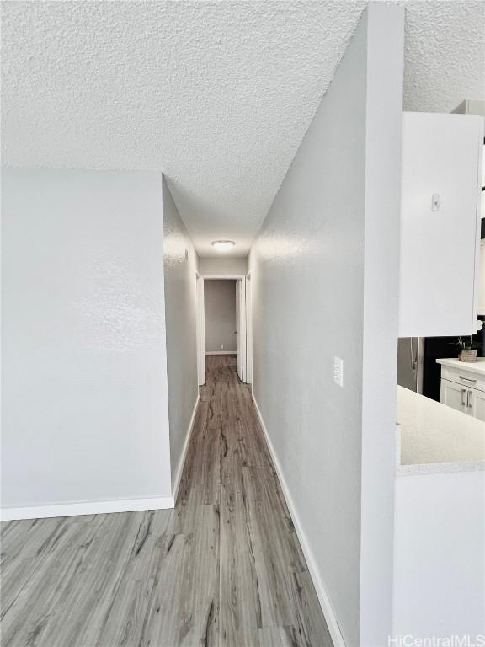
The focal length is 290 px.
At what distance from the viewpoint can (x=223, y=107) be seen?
1.38m

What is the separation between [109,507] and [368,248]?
2.36 metres

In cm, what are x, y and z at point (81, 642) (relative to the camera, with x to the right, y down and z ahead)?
(-70, 138, 125)

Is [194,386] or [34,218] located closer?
[34,218]

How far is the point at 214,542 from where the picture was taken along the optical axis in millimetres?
1773

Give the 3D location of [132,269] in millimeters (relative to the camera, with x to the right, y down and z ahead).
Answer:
(-767, -379, 2018)

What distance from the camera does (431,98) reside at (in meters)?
1.37

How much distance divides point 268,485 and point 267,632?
1035mm

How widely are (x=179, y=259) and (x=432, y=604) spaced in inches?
107

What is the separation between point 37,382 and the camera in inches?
78.4

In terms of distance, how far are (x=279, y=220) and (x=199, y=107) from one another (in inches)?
45.8

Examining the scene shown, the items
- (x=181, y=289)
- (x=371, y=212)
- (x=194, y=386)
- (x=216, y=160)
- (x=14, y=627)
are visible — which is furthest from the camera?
(x=194, y=386)

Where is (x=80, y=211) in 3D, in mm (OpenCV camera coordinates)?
(-1108, -763, 1978)

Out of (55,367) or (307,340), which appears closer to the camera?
(307,340)

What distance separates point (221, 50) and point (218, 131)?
0.51 m

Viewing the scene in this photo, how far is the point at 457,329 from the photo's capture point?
1018 millimetres

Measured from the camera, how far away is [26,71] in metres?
1.16

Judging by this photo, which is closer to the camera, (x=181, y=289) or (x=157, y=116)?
(x=157, y=116)

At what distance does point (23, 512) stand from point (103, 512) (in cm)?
53

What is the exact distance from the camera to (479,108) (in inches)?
53.4

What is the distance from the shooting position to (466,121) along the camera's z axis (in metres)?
0.97

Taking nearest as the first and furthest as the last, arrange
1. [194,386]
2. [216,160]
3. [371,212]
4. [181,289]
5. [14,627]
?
[371,212], [14,627], [216,160], [181,289], [194,386]

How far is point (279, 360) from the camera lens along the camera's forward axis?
2387mm
